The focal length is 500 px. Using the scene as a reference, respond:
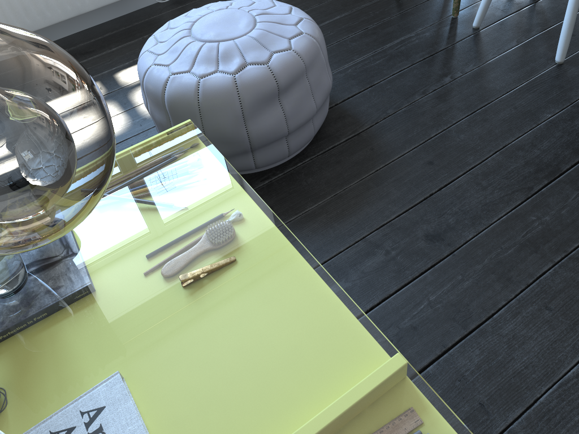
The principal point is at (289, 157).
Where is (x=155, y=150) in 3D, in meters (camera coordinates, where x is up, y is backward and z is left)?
(0.16, -10.53, 2.84)

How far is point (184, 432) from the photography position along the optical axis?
9723 mm

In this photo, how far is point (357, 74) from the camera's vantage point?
1.90m

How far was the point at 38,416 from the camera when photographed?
955 cm

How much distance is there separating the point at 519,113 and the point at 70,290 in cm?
1056

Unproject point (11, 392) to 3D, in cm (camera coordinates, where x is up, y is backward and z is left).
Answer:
(-452, -959, 536)

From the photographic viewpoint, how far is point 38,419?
954 centimetres

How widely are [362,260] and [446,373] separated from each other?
33 cm

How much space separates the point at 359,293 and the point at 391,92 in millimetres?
831

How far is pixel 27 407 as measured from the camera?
9.57m

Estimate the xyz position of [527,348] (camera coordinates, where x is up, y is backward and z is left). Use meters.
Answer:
(-0.41, -1.06, -0.51)

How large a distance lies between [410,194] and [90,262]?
33.9 ft

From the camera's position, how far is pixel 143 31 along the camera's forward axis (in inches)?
94.4

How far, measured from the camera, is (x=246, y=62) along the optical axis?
4.52 feet

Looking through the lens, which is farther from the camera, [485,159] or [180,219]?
[180,219]

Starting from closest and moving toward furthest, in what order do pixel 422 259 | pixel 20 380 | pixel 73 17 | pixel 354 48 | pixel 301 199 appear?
pixel 422 259 < pixel 301 199 < pixel 354 48 < pixel 73 17 < pixel 20 380

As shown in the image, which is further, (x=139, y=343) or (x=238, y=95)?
(x=139, y=343)

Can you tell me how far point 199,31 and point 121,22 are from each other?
48.2 inches

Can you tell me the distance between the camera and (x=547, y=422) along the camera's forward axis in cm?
95

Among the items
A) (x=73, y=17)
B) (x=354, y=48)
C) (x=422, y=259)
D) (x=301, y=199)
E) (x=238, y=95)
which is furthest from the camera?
(x=73, y=17)

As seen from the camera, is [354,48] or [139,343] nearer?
[354,48]

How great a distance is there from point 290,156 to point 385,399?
9.18 meters

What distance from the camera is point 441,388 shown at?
3.34 ft
